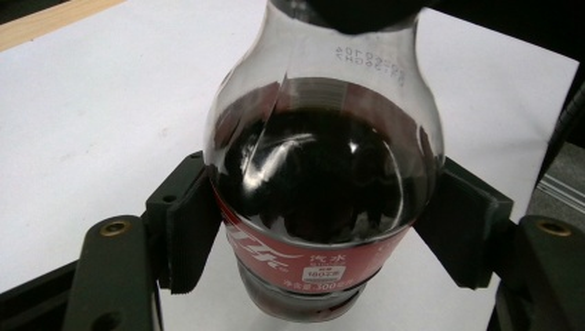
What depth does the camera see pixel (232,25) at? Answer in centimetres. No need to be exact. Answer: roughly 36 cm
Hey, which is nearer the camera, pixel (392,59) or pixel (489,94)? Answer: pixel (392,59)
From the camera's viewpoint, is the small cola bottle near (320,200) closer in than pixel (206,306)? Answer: yes
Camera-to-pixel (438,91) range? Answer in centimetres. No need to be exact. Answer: roughly 30 cm
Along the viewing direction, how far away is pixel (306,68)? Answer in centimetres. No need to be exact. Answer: roughly 6 cm
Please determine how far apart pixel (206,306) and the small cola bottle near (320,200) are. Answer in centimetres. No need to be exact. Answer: roughly 15 cm
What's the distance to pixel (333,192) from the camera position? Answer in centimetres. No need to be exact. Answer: roughly 7 cm
